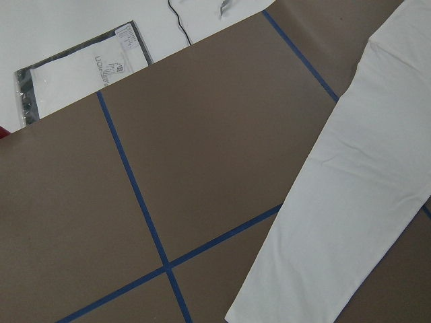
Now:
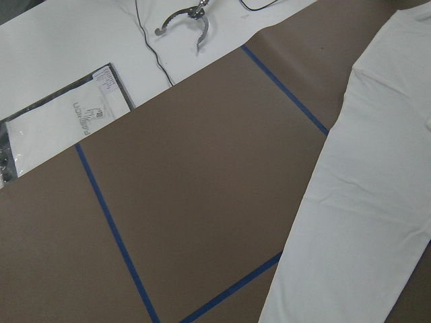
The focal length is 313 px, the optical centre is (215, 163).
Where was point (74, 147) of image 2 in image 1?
[95, 94]
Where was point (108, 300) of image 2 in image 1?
[119, 233]
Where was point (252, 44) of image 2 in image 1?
[272, 10]
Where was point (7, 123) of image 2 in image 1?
[31, 70]
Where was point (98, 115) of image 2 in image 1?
[118, 69]
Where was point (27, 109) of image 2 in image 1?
[52, 59]
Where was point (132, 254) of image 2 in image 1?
[143, 194]
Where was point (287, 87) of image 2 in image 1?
[304, 54]
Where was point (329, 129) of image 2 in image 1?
[339, 96]
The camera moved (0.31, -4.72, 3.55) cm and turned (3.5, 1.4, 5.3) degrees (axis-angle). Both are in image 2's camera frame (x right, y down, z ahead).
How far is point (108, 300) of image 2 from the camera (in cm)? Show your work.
In image 1: (119, 233)
Lens distortion: small
With the camera's turn undone = (119, 233) rotated by (-3.5, -1.4, -5.3) degrees = (117, 263)
Parallax in y = 263 - 300 = -37 px
Pixels from centre = 263 - 163 = 100 px
Depth = (focal length · move down - pixels from centre · move ahead) / parallax = (313 · (-4.72) - 100 · 3.55) / (-37) = (-1477.36 - 355) / (-37) = -1832.36 / (-37) = 49.5 cm
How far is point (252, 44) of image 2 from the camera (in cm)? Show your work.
In image 1: (272, 10)
Lens distortion: small
With the camera's turn undone = (272, 10) rotated by (-3.5, -1.4, -5.3) degrees = (250, 29)
Parallax in y = 29 - 44 = -15 px
Pixels from centre = 29 - 163 = -134 px
Depth = (focal length · move down - pixels from centre · move ahead) / parallax = (313 · (-4.72) - (-134) · 3.55) / (-15) = (-1477.36 - (-475.7)) / (-15) = -1001.66 / (-15) = 66.8 cm
